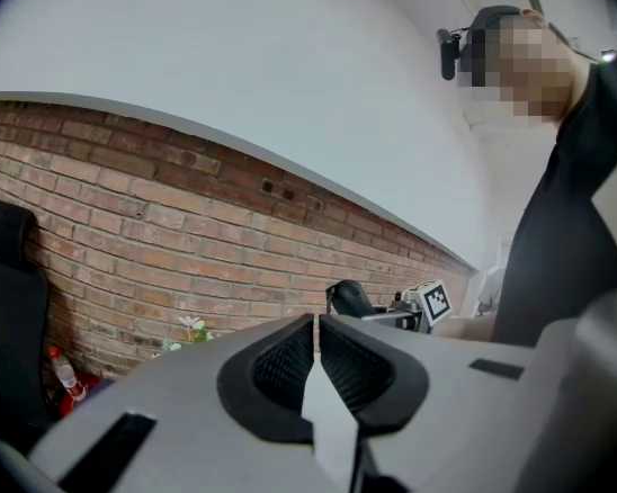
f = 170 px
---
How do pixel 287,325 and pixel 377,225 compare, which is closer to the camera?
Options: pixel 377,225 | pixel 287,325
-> pixel 287,325
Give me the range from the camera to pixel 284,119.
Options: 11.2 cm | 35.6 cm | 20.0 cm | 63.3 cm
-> 35.6 cm
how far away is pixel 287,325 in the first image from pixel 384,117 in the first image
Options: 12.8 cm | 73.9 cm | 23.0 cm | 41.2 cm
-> 73.9 cm
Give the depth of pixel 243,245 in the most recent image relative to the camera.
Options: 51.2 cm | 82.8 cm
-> 51.2 cm
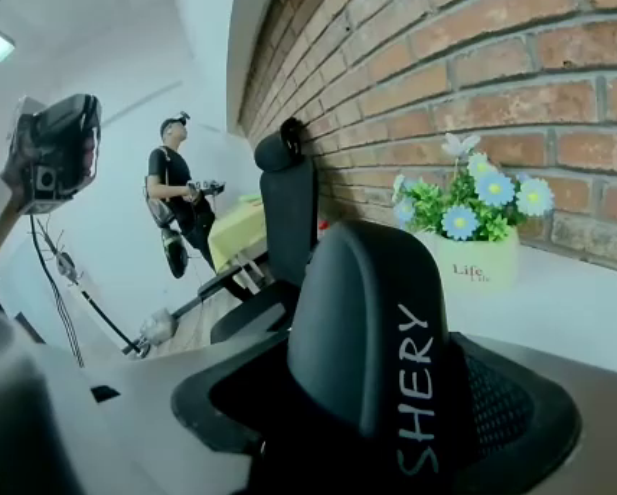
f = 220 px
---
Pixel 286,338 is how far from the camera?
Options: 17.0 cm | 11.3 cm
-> 11.3 cm
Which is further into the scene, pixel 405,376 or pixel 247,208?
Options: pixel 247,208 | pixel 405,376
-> pixel 247,208
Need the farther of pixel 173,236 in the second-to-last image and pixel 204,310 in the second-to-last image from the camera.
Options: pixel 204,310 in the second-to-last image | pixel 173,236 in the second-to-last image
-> pixel 204,310 in the second-to-last image
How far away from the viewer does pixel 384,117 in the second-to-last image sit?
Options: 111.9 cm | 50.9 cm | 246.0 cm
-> 50.9 cm
